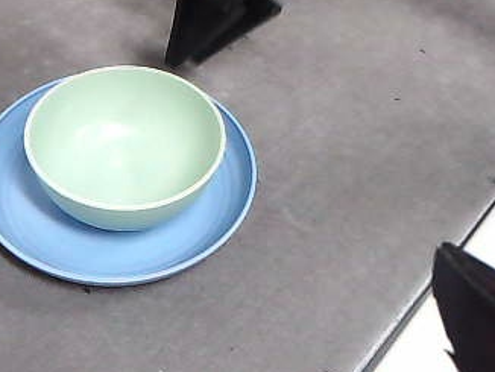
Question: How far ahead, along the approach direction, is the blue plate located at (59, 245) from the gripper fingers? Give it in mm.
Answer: About 292 millimeters.

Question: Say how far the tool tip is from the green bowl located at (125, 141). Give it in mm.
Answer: About 402 millimeters.

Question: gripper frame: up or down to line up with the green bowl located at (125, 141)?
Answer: Down.

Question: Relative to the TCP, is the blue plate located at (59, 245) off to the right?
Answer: No.

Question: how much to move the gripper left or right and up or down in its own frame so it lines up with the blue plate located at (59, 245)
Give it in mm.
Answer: Left 82 millimeters, down 180 millimeters.

